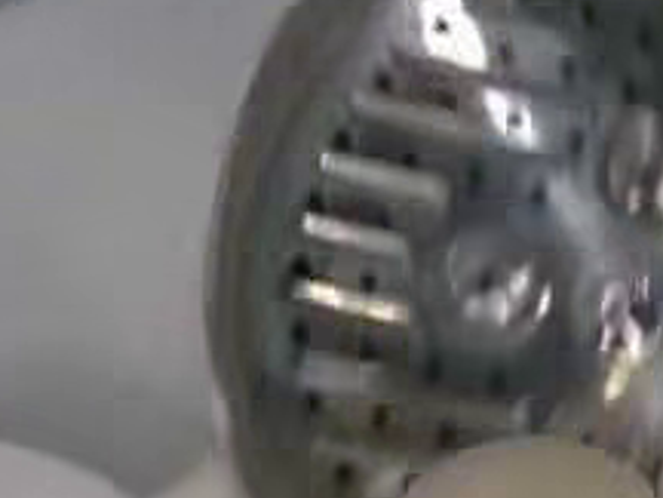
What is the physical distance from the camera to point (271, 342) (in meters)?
0.344

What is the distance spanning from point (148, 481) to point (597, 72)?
0.944ft

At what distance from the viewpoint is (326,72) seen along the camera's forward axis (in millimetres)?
357

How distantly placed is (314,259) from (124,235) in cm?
17.6

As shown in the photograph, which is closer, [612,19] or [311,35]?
[311,35]

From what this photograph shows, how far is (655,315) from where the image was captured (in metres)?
0.366

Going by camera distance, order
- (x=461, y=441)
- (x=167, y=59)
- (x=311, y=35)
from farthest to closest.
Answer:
(x=167, y=59)
(x=461, y=441)
(x=311, y=35)

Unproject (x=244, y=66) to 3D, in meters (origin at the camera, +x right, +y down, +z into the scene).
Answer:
(-0.039, -0.087, 0.523)

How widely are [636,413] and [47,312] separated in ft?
0.937

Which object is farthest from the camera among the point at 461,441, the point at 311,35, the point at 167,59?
the point at 167,59

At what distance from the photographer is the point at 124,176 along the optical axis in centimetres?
51.5

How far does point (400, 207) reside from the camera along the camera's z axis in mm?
366

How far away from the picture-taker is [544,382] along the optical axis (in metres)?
0.363

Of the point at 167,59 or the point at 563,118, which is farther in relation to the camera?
the point at 167,59

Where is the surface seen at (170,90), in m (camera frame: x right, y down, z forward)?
(-0.074, -0.073, 0.520)

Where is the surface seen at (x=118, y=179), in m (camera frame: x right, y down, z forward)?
(-0.098, -0.031, 0.515)

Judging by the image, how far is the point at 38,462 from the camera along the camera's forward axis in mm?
474

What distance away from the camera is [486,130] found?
14.58 inches

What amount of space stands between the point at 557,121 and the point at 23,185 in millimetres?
264

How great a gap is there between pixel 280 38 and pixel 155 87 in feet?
0.771

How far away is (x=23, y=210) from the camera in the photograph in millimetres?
510

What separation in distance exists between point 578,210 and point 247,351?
13.5cm
